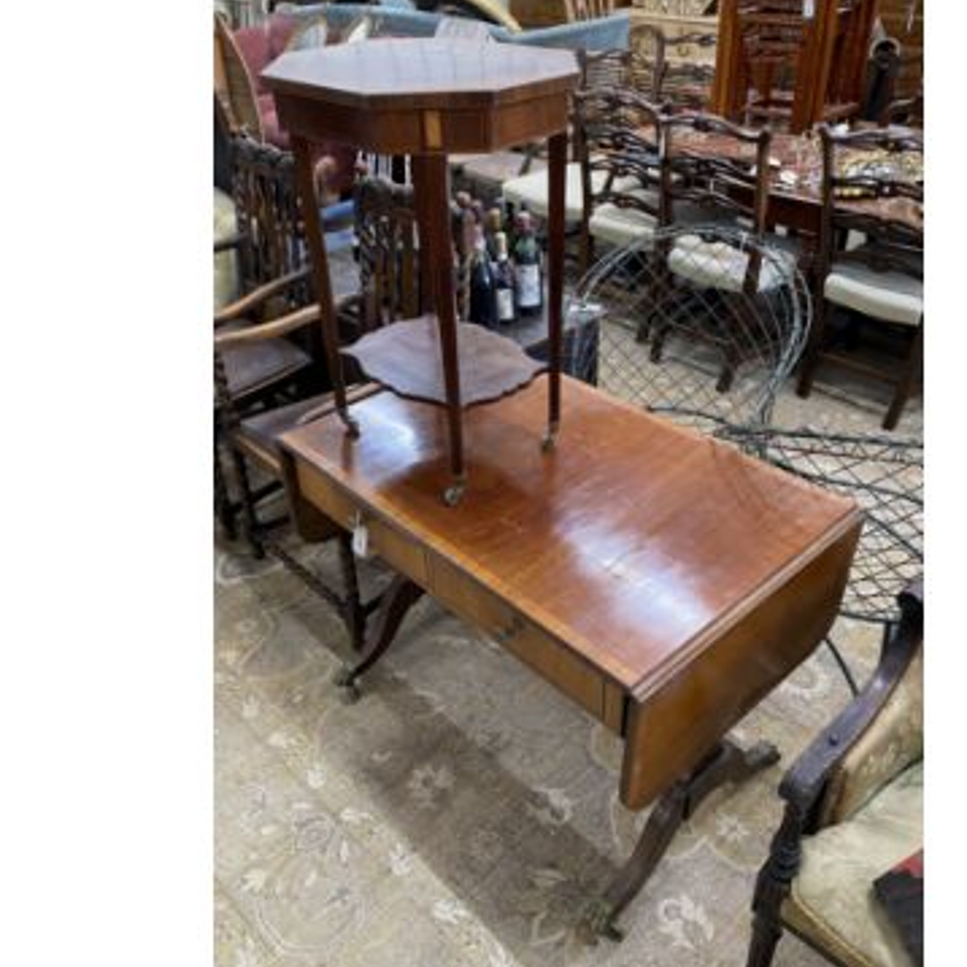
the octagonal centre table at column 430, row 131 max extent ... 0.68 metres
the mahogany sofa table at column 595, row 571 width estimate ... 0.90 metres
the octagonal centre table at column 430, row 131 observed depth ... 1.52 metres
distance from the octagonal centre table at column 430, row 131 to the mahogany sofa table at column 595, row 571 ... 0.71 metres
sensor-to-mahogany sofa table at column 595, row 571 distance ... 1.71 metres
